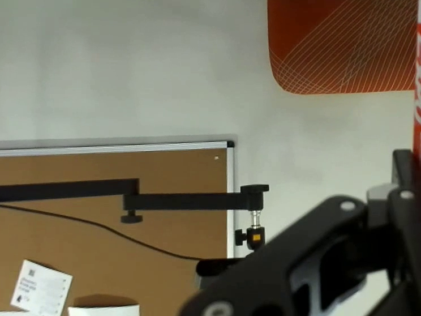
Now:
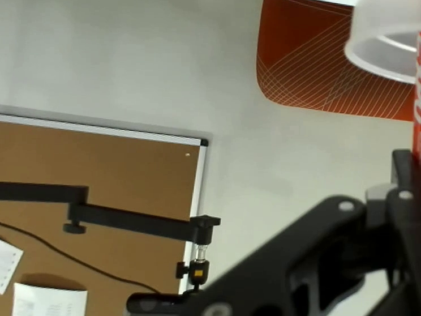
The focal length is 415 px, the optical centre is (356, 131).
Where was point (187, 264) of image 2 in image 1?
[244, 231]
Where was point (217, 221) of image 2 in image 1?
[266, 187]
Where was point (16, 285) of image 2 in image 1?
[70, 310]
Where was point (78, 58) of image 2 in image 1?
[98, 83]
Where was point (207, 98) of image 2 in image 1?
[227, 101]
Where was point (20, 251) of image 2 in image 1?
[69, 277]
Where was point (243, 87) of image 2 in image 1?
[260, 84]
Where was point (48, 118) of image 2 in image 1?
[78, 144]
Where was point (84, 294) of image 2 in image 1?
[136, 308]
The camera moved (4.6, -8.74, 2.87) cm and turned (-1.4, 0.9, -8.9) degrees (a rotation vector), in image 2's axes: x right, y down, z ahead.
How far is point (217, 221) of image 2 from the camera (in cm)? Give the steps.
Same point in image 1: (266, 187)
Lens distortion: small
Corrected for the turn = (266, 187) rotated by (1.4, -0.9, 8.9) degrees = (253, 162)
Disparity in y = 162 - 221 = -59 px
Pixels from centre = 162 - 131 = 31 px
Depth = (focal length × move down - pixels from centre × move ahead) / disparity = (415 × (-8.74) - 31 × 2.87) / (-59) = (-3627.1 - 88.97) / (-59) = -3716.07 / (-59) = 63.0 cm
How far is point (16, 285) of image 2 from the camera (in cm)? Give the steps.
Same point in image 1: (70, 310)
Lens distortion: small
Corrected for the turn = (70, 310) rotated by (1.4, -0.9, 8.9) degrees = (39, 253)
Disparity in y = 253 - 285 = -32 px
Pixels from centre = 253 - 131 = 122 px
Depth = (focal length × move down - pixels from centre × move ahead) / disparity = (415 × (-8.74) - 122 × 2.87) / (-32) = (-3627.1 - 350.14) / (-32) = -3977.24 / (-32) = 124.3 cm
